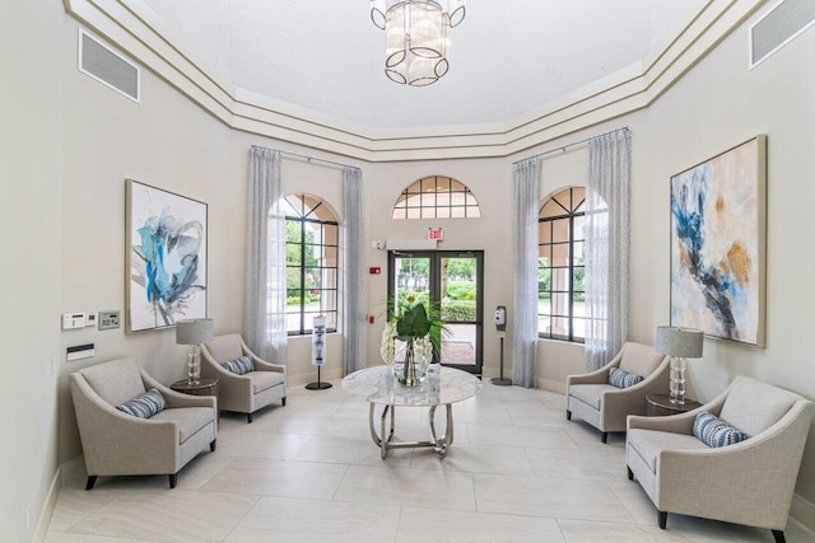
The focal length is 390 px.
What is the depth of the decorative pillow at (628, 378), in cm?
467.8
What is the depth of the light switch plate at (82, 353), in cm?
354.1
